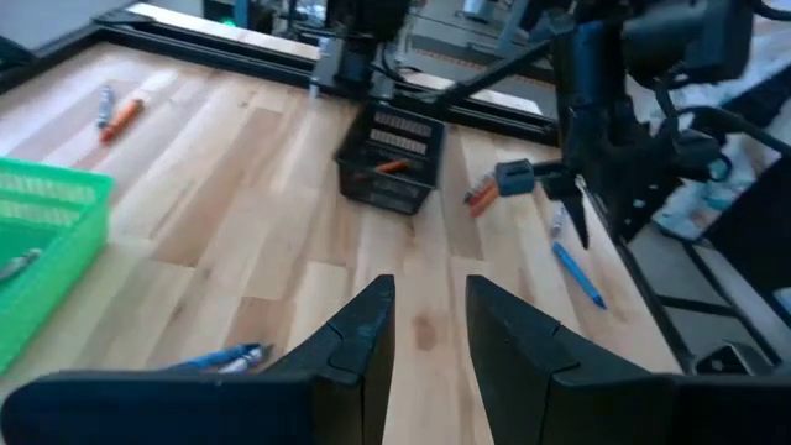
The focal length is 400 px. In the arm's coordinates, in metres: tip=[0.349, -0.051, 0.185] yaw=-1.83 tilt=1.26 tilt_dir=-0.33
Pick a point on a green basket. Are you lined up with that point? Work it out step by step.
Green basket: at (53, 198)
Going straight down, the gripper lands: below the picture
Error right in the picture ~ -0.249 m
Error up in the picture ~ 0.178 m
Picture right, in the arm's axes = (cos(yaw), sin(yaw)) = (cos(-1.83), sin(-1.83)) = (-0.256, -0.967)
Picture up, in the arm's axes = (-sin(yaw), cos(yaw)) = (0.967, -0.256)
Move = error right * picture right + error up * picture up = -0.249 * (-0.256, -0.967) + 0.178 * (0.967, -0.256) = (0.236, 0.195) m
Target = tip + move = (0.349, -0.051) + (0.236, 0.195) = (0.585, 0.144) m
Distance to move = sqrt(0.236**2 + 0.195**2) = 0.306 m
Lined up (within 0.02 m)? 0.306 >= 0.02, so no
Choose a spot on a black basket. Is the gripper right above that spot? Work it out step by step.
Black basket: at (391, 135)
Going straight down, the gripper lands: below the picture
Error right in the picture ~ 0.014 m
Error up in the picture ~ 0.418 m
Picture right, in the arm's axes = (cos(yaw), sin(yaw)) = (cos(-1.83), sin(-1.83)) = (-0.256, -0.967)
Picture up, in the arm's axes = (-sin(yaw), cos(yaw)) = (0.967, -0.256)
Move = error right * picture right + error up * picture up = 0.014 * (-0.256, -0.967) + 0.418 * (0.967, -0.256) = (0.401, -0.121) m
Target = tip + move = (0.349, -0.051) + (0.401, -0.121) = (0.750, -0.172) m
Distance to move = sqrt(0.401**2 + (-0.121)**2) = 0.419 m
Lined up (within 0.02 m)? 0.419 >= 0.02, so no
